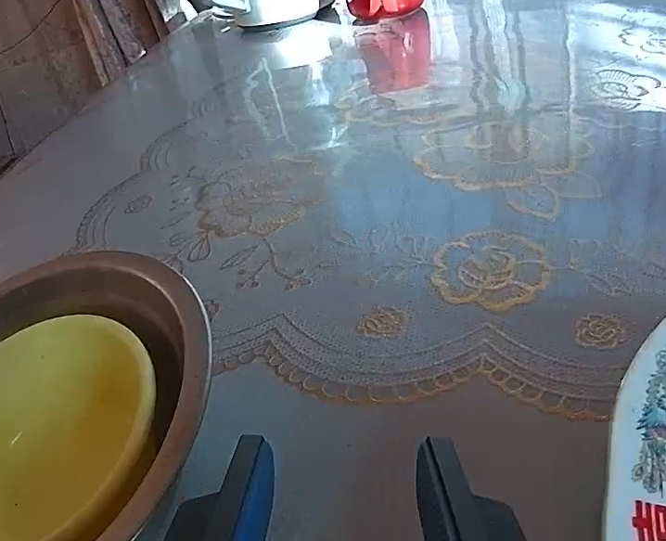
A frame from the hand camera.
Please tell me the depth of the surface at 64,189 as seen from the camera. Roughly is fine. around 17 in
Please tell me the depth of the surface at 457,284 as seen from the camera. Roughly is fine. around 10 in
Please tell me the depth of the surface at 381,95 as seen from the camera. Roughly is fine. around 17 in
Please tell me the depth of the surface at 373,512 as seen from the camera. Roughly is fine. around 7 in
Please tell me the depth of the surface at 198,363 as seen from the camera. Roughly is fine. around 7 in
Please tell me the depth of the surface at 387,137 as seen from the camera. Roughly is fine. around 15 in
